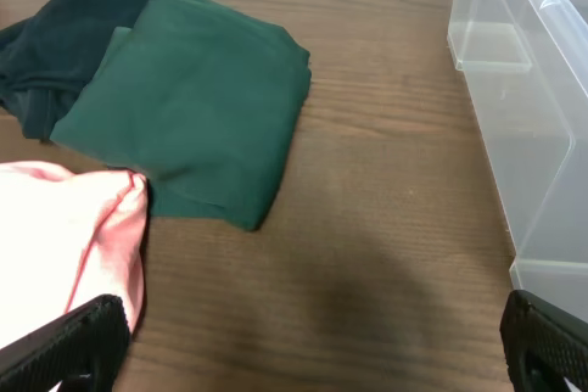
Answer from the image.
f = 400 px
(1) How far in front of the end effector tip, along its axis, is the dark green cloth at (184, 113)? Measure in cm.
Solution: The dark green cloth at (184, 113): 15.9 cm.
(2) Sideways distance, fingertips to the dark green cloth at (184, 113)? Measure in cm.
Solution: It's 7.2 cm left.
(3) How far ahead along the tool axis is the pink garment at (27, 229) from the TCP? Measure in cm.
Solution: Approx. 9.6 cm.
(4) Would the gripper have to move left or right to meet the pink garment?
Solution: For the pink garment, it's left.
